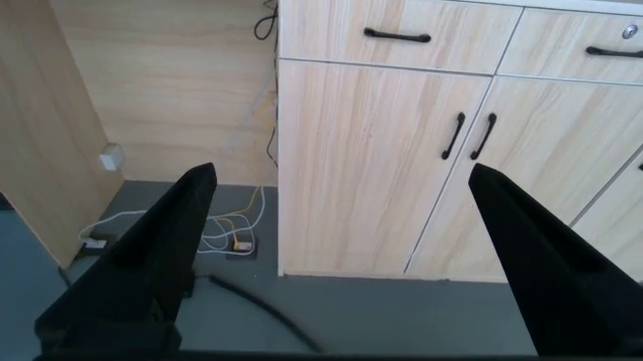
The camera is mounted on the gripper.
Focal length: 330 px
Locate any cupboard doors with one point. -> 382,171
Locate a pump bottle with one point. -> I can't find the pump bottle in this picture.
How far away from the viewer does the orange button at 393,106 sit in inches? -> This image doesn't seem to have an orange button in it.
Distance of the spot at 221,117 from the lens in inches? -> 51.5 in.
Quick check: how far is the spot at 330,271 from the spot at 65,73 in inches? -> 43.9 in.
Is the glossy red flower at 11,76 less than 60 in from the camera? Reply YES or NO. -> I'd need a view that shows the glossy red flower, and this one doesn't.
